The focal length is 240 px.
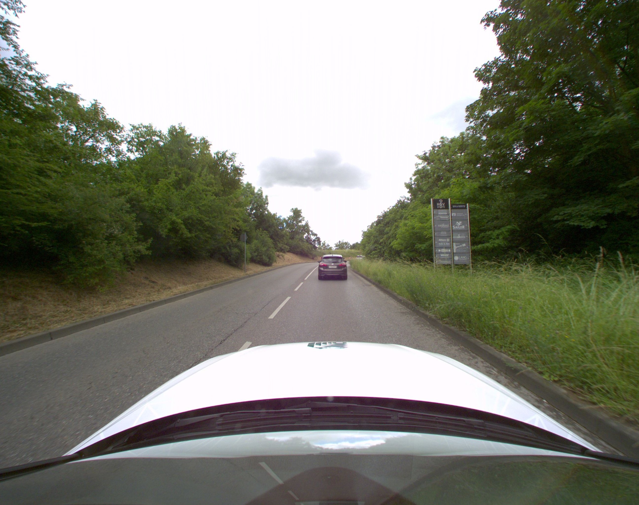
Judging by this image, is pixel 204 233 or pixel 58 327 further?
pixel 204 233

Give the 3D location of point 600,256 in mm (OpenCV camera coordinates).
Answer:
(10687, 215, 9248)

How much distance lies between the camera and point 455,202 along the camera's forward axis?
35.1 feet

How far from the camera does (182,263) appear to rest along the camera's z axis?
1375 cm

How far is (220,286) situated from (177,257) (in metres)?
4.76

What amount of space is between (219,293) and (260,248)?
647 inches

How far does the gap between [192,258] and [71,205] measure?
8403 mm

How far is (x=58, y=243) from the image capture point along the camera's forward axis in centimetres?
697

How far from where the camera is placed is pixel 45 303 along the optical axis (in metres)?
6.01

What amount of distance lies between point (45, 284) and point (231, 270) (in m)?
11.0

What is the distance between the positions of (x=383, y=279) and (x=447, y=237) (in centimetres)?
301

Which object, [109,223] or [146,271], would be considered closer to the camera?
[109,223]

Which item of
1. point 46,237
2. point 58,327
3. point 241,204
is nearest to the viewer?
point 58,327

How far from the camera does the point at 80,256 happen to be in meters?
7.12

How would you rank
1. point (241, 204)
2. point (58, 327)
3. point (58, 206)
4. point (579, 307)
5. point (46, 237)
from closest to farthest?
point (579, 307) → point (58, 327) → point (58, 206) → point (46, 237) → point (241, 204)

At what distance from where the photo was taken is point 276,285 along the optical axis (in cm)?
1178

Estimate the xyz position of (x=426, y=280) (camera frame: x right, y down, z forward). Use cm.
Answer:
(263, 75, 611)

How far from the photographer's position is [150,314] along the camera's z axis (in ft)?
20.0

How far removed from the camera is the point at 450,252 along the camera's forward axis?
9.14 metres

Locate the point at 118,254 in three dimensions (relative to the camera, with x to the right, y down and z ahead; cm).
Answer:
(-701, 11, 817)

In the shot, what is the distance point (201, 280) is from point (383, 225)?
1675 cm

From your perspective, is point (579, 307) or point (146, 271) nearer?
point (579, 307)

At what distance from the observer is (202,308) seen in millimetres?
6810
